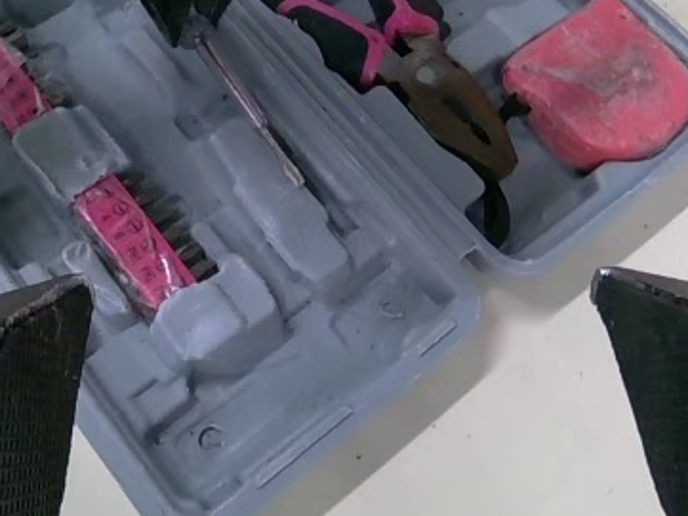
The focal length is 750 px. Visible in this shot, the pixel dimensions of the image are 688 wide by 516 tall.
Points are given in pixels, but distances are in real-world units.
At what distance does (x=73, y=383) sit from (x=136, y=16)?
208 millimetres

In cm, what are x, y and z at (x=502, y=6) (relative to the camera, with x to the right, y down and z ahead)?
(5.8, -9.3, 27.8)

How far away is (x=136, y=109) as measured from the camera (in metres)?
0.255

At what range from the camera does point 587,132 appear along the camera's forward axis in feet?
0.836

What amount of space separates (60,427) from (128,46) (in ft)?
0.676

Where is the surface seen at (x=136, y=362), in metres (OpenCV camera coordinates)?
(-0.064, 0.032, 0.223)

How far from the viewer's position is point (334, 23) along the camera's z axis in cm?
26.6

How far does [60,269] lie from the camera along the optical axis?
230 mm

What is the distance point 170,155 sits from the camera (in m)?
0.249

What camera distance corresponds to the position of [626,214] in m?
0.263

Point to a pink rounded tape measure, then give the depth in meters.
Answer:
[603,92], 0.261 meters

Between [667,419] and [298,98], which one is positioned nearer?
[667,419]

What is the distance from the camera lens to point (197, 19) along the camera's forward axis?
23.0cm

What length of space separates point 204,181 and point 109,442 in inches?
3.51

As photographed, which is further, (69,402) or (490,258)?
(490,258)

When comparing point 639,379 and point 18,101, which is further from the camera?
point 18,101

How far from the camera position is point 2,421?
69 millimetres

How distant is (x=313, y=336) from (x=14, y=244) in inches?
4.02
